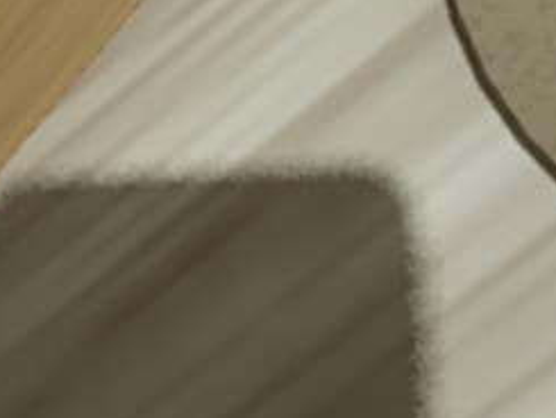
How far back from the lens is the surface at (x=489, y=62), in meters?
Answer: 0.096 m.
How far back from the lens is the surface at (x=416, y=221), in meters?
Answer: 0.100 m.
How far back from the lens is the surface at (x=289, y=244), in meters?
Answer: 0.102 m.
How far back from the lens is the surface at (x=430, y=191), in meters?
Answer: 0.100 m.
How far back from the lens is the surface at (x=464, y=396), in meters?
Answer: 0.097 m.
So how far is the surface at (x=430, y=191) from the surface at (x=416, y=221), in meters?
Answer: 0.004 m.
